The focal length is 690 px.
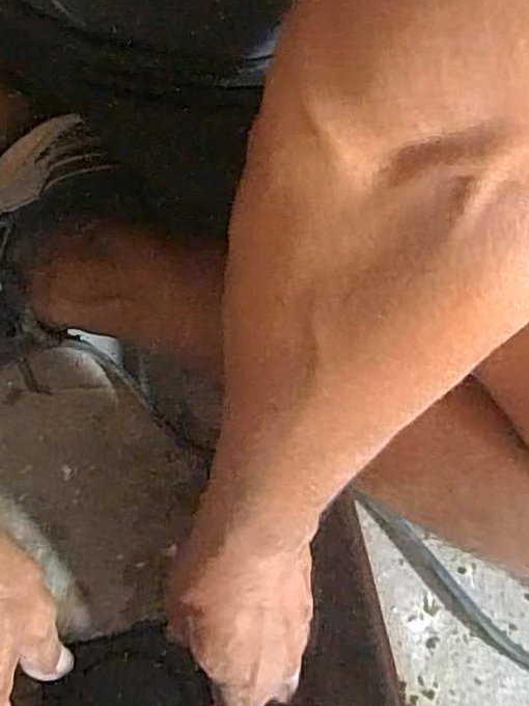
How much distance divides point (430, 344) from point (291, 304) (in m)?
0.046

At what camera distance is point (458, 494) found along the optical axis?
29.5 cm

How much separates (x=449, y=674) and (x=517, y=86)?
32.1 centimetres

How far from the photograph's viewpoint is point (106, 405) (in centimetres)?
50.6

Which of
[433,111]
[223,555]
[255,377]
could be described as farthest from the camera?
[223,555]

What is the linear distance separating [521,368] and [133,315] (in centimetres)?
24.6

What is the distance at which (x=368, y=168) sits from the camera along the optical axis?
0.185 meters

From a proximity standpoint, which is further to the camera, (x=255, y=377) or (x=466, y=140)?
(x=255, y=377)

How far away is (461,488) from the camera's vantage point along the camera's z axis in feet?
0.965

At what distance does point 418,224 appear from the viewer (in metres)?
0.189

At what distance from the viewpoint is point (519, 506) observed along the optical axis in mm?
283

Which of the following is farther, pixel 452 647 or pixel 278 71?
pixel 452 647

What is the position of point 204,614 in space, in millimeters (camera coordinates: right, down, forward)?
(-32, 132, 370)

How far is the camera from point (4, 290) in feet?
1.392

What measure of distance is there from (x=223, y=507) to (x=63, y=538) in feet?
0.676

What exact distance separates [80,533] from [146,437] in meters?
0.077

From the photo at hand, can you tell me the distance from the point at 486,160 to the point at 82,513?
39.8 cm

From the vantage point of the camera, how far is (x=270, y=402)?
25.8 cm

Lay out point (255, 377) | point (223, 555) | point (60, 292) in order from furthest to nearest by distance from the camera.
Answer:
1. point (60, 292)
2. point (223, 555)
3. point (255, 377)

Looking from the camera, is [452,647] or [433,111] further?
[452,647]

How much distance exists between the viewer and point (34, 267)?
1.398 feet

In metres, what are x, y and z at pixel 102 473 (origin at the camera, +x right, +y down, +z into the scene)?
(-0.116, 0.084, 0.493)

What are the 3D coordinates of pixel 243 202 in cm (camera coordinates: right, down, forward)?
(-0.8, -5.3, 23.6)
